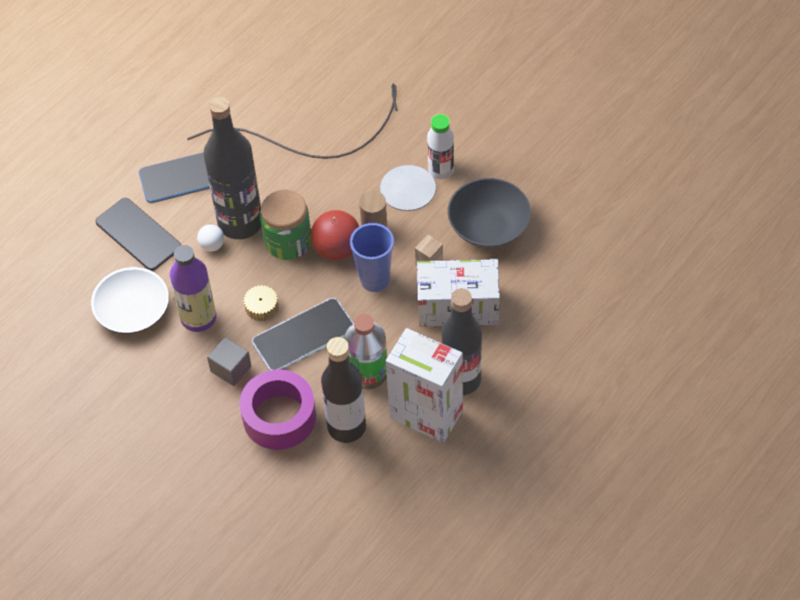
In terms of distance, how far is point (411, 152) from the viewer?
3072 millimetres

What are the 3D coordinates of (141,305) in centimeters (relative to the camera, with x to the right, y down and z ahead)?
(-41.2, 0.9, 291.7)

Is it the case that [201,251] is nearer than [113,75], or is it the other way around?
[201,251]

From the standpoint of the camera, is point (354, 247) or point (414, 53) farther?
point (414, 53)

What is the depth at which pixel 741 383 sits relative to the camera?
280.9 centimetres

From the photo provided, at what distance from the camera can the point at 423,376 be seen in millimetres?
2634

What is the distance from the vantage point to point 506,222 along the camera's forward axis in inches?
117.43

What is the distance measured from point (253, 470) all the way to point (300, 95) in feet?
2.38

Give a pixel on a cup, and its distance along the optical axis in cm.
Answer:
[373,255], 291.8 cm

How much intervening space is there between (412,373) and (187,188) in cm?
61.5

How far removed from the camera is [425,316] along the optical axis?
2.86m

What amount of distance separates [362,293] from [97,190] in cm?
49.4

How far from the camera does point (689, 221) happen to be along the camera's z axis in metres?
2.98

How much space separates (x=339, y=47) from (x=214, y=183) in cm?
46.0

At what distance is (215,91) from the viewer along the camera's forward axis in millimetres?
3158

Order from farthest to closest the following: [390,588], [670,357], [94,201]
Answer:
[94,201] > [670,357] > [390,588]

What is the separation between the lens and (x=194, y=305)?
282.7 centimetres

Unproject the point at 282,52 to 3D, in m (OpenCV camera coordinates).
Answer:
(-0.206, -0.433, 3.201)
